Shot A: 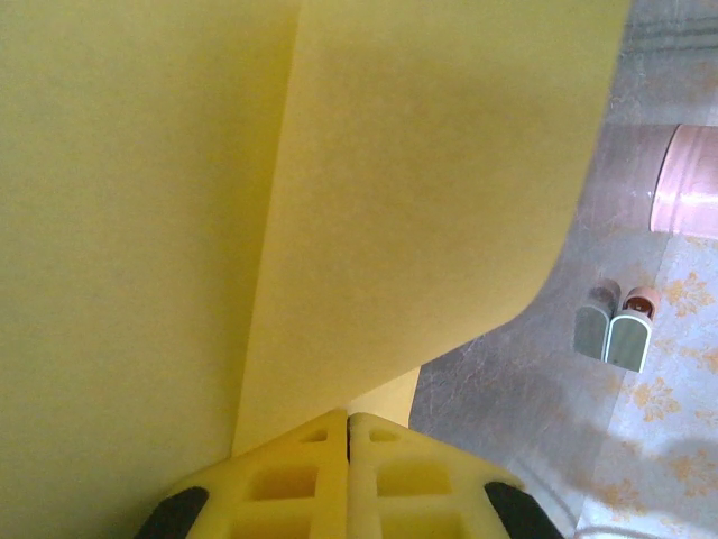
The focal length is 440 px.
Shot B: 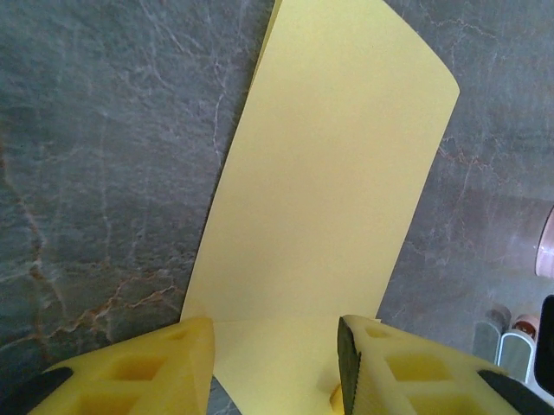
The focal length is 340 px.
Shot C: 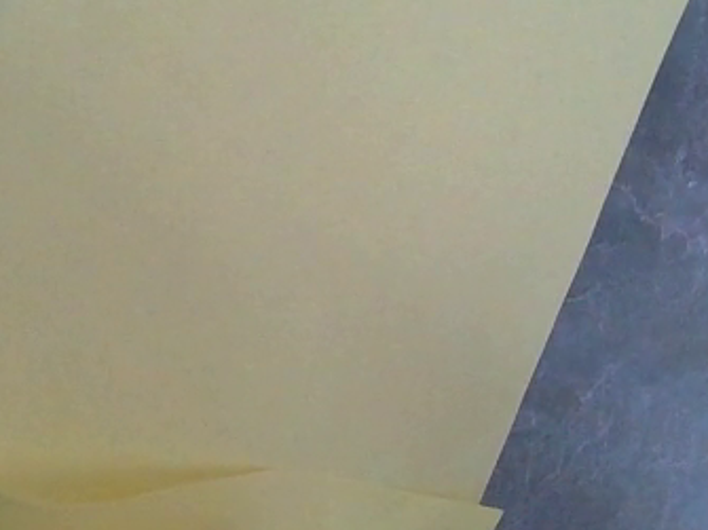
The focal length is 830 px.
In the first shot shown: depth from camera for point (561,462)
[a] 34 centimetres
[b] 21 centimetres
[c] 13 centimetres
[a] 34 centimetres
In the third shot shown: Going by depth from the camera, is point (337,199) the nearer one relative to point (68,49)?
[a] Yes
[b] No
[b] No
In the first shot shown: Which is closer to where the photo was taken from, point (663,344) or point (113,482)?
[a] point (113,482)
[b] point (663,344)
[a] point (113,482)
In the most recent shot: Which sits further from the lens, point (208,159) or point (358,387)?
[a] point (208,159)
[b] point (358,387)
[b] point (358,387)
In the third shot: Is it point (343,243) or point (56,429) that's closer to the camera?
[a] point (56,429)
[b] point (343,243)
[a] point (56,429)
